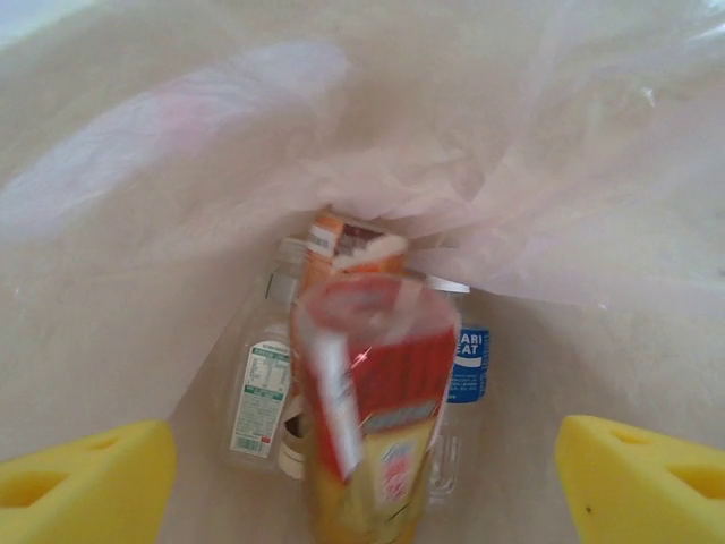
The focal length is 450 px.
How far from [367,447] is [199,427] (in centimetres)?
15.8

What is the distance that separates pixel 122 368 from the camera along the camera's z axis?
1.025 ft

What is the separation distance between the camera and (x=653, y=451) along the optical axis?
7.3 centimetres

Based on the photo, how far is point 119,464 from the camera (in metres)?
0.074

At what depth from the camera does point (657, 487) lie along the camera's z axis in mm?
64

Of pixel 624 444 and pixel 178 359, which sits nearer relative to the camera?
pixel 624 444

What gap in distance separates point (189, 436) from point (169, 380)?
47mm

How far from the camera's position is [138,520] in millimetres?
82

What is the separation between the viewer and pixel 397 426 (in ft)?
0.630

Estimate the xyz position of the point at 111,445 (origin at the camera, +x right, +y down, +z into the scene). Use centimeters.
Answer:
(-4.3, 3.0, 7.8)

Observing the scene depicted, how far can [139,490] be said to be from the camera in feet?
0.266

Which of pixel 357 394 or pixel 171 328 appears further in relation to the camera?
pixel 171 328

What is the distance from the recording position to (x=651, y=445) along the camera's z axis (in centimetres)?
7.5

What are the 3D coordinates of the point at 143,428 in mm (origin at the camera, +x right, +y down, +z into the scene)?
(-41, 30, 86)

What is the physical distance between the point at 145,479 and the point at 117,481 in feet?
0.034

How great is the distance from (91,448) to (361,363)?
111mm

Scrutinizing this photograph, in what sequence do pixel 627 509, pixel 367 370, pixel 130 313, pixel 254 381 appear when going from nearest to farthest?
pixel 627 509 → pixel 367 370 → pixel 254 381 → pixel 130 313
